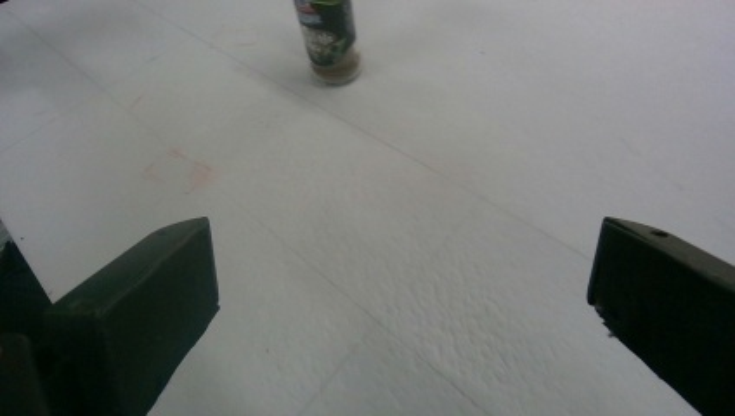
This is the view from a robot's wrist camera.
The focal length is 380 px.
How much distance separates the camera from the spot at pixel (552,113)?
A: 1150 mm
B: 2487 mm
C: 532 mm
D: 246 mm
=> D
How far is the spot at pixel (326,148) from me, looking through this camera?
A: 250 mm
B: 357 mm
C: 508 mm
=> A
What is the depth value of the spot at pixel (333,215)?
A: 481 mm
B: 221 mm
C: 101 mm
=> B
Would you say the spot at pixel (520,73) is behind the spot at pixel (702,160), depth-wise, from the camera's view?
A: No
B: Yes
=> B
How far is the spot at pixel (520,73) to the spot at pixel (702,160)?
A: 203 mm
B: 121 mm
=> B
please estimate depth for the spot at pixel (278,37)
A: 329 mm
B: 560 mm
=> A
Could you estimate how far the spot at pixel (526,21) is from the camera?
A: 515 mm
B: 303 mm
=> B
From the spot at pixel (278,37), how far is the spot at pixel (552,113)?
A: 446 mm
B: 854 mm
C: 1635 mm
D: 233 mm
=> D
